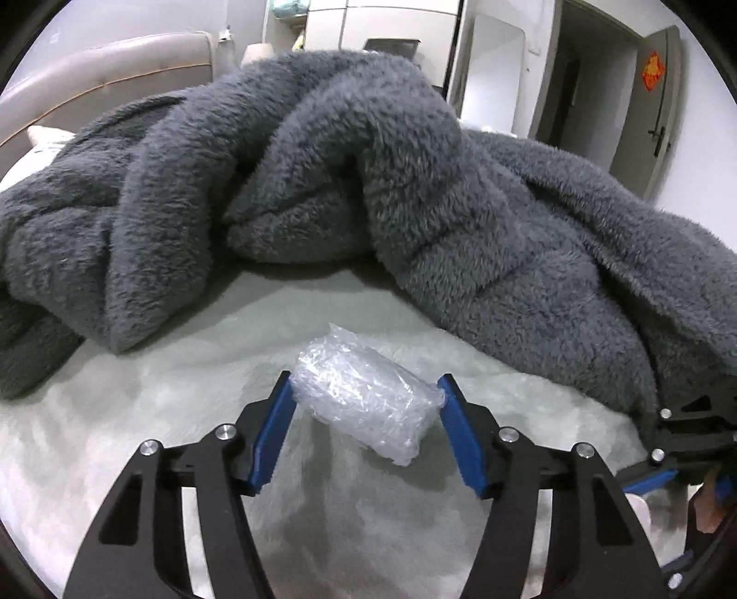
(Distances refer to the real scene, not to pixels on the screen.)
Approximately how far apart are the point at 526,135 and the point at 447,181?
2339mm

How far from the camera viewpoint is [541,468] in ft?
0.198

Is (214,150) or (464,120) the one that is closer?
(214,150)

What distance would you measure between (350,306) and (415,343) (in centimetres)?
5.1

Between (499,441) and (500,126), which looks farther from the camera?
(500,126)

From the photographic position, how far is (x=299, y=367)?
115mm

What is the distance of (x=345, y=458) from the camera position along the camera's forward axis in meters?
0.117

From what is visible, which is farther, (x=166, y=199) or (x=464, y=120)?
(x=464, y=120)

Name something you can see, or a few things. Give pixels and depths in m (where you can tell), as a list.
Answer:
- headboard (106, 79)
- dark charcoal-grey fleece blanket (415, 194): 0.126 m
- pale grey-white bed cover (138, 415): 0.110 m
- crumpled plastic wrap (364, 396): 0.107 m

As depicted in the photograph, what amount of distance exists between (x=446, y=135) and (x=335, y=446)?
0.158 m

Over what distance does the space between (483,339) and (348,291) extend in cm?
9.9

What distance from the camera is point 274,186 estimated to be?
131 millimetres

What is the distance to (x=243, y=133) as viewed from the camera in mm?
119

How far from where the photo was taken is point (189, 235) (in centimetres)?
13.1

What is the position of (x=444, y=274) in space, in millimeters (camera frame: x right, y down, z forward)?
(45, -17, 157)

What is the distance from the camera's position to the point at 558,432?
129mm

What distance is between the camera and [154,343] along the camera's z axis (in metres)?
0.146

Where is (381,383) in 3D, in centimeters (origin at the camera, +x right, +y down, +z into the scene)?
(0.6, 3.1, 11.1)
